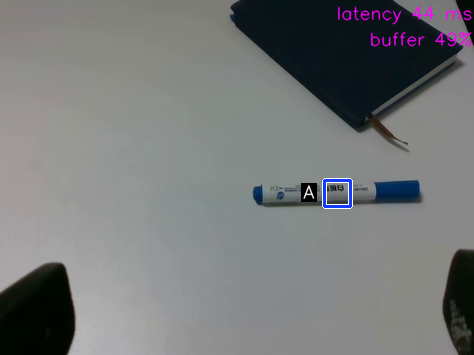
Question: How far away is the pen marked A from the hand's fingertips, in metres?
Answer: About 0.271 m.

